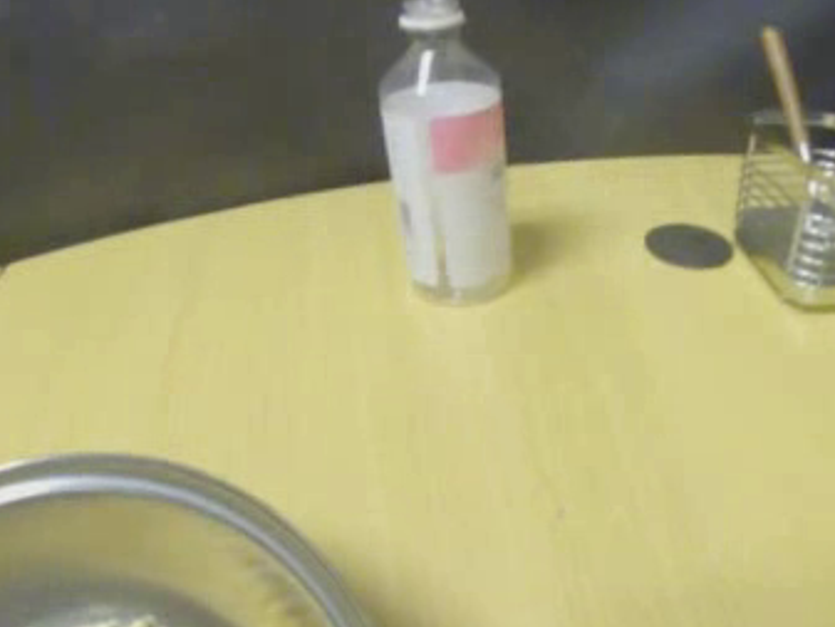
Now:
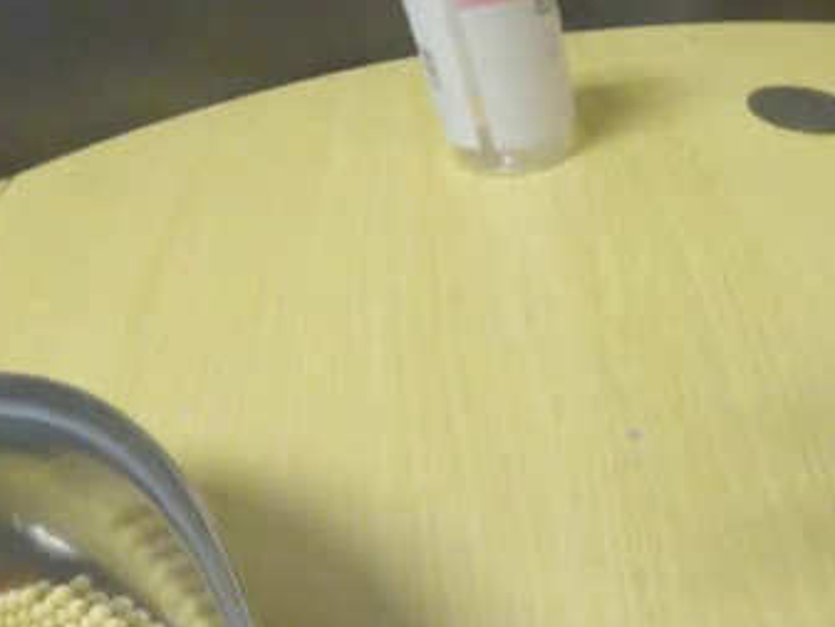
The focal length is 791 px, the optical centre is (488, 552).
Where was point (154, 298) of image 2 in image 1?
[175, 393]
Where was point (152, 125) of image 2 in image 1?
[139, 227]
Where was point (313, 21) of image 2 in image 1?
[297, 141]
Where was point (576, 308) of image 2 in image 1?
[517, 418]
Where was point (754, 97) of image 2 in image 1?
[651, 235]
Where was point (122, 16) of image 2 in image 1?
[127, 127]
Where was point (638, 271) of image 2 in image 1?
[562, 389]
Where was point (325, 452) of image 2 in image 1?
[339, 523]
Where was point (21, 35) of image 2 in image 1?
[34, 134]
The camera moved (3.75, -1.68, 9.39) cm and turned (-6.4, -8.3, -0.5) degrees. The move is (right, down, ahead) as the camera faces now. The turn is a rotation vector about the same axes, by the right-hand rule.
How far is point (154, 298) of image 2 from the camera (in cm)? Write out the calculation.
Same point in image 1: (175, 393)
Lens distortion: too large to triangulate
Estimated depth ≈ 31.7 cm
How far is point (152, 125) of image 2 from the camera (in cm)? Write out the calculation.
Same point in image 1: (139, 227)
Lens distortion: too large to triangulate
Estimated depth ≈ 44.3 cm
